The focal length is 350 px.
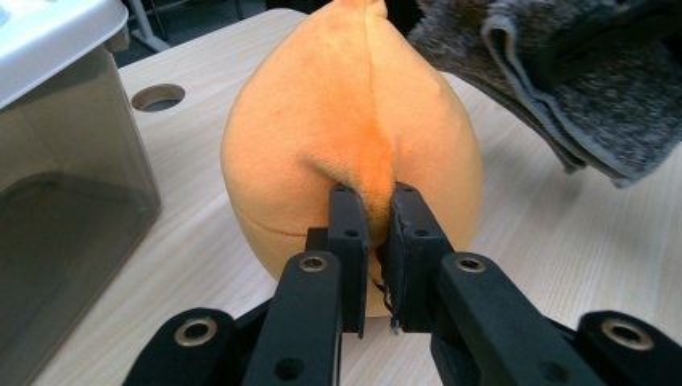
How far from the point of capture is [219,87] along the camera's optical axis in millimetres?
351

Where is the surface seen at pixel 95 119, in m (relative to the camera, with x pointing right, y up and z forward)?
(-0.118, 0.035, 0.167)

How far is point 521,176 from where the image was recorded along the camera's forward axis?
272mm

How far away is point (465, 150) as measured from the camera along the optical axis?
12.8cm

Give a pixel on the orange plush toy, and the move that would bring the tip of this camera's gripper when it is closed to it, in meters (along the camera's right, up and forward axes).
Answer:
[354,121], offset (-0.006, 0.028, -0.006)

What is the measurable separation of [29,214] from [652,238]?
35.3 centimetres

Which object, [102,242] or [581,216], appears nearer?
[102,242]

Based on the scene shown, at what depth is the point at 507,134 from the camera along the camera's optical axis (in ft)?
1.011

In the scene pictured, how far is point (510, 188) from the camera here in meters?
0.262

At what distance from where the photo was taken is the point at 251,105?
110 mm

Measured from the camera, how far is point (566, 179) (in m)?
0.270

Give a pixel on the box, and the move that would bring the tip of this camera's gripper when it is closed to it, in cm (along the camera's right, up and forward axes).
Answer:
[55, 137], offset (-13.3, 3.0, 3.7)

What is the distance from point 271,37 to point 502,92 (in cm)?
32.6

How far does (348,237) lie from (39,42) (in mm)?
132

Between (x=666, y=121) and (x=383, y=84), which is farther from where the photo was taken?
(x=666, y=121)

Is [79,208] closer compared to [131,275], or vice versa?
[79,208]

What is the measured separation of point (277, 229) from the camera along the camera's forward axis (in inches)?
4.45

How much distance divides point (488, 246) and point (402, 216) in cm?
16.4

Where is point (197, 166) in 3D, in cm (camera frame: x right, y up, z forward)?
(-11.1, 2.0, 27.1)
